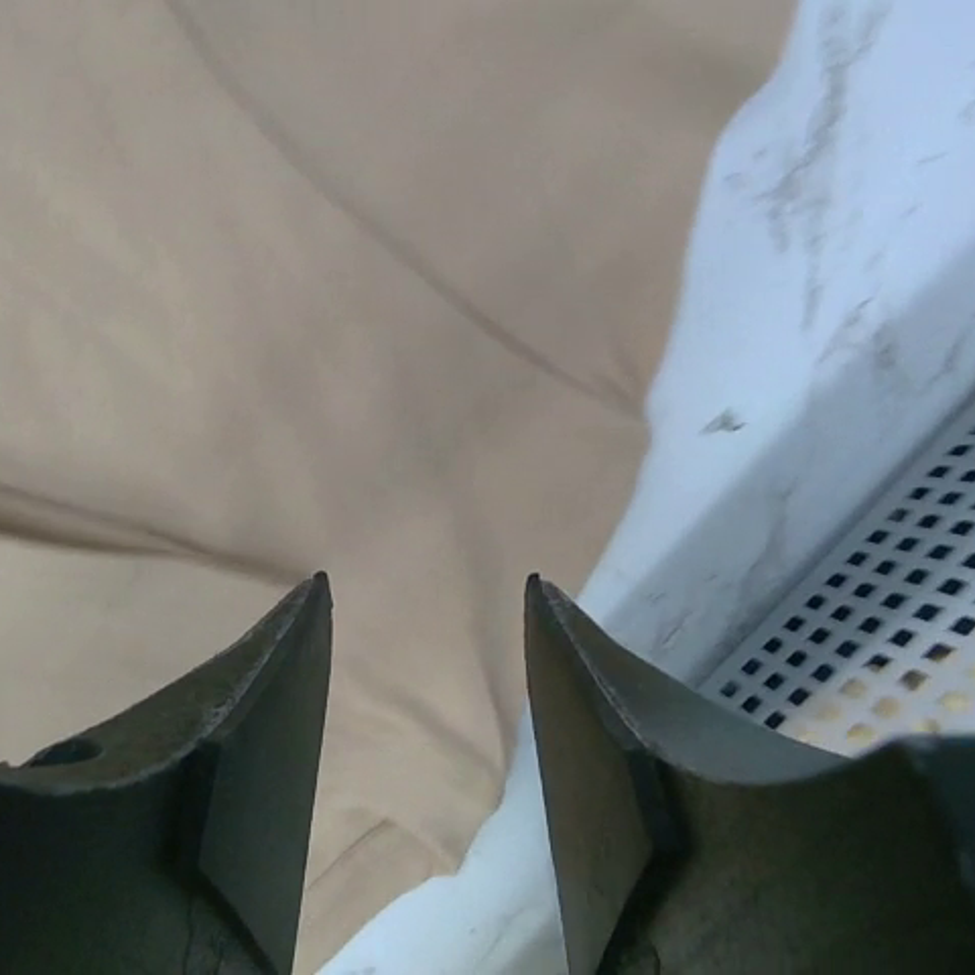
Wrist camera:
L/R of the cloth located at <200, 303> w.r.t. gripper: Left
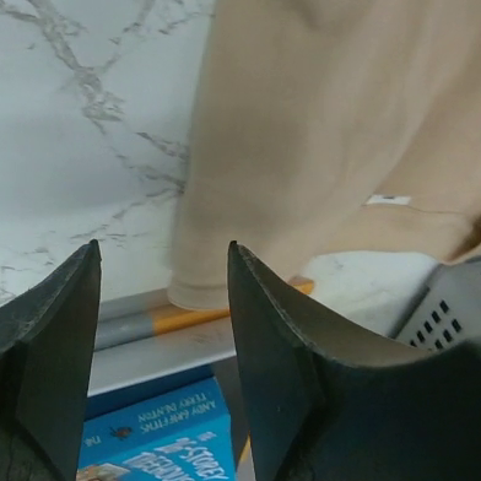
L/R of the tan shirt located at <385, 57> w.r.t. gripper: Right
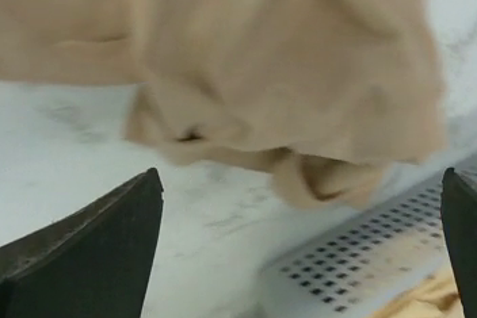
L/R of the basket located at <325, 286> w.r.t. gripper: Right
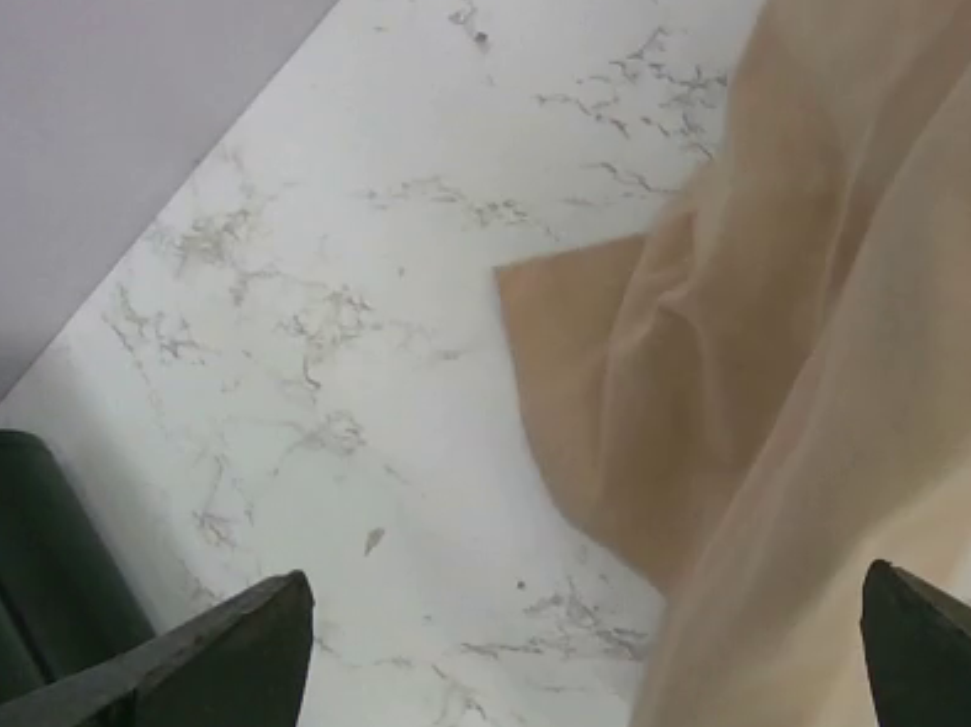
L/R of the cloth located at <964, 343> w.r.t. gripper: Right
